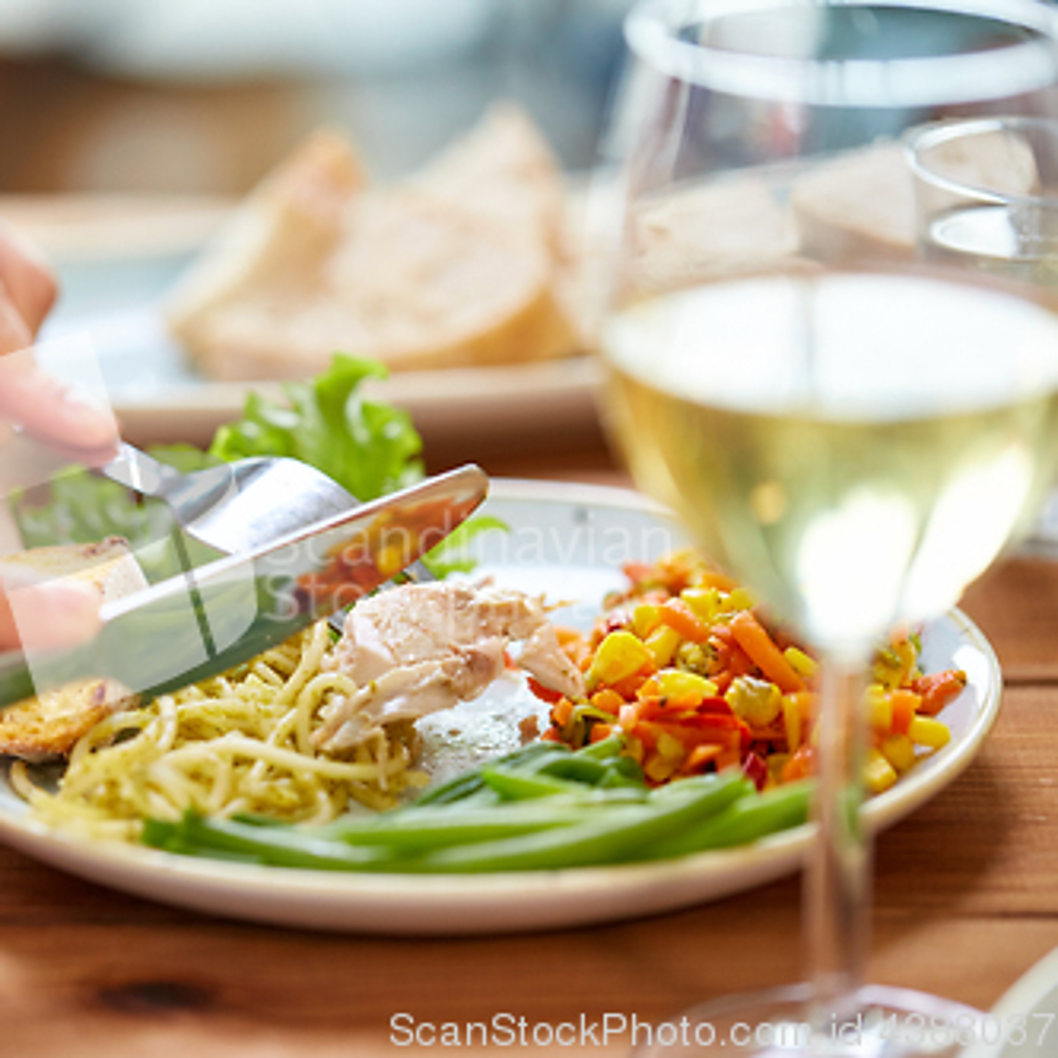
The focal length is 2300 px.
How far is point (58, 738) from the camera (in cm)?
57.4
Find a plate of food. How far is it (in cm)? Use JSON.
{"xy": [455, 722], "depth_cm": 60.2}
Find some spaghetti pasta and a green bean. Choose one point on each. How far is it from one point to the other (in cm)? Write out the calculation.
Spaghetti pasta: at (227, 754), depth ≈ 57.1 cm
Green bean: at (589, 837), depth ≈ 49.9 cm
Offset in the image plane ≈ 8.0 cm
Depth offset = 57.1 − 49.9 = 7.2 cm
Total distance = √(offset in the image plane² + depth offset²) = √(8.0² + 7.2²) = 10.8 cm
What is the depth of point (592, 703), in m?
0.581
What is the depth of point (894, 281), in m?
0.436
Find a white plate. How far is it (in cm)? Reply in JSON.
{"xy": [494, 900], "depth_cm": 48.8}
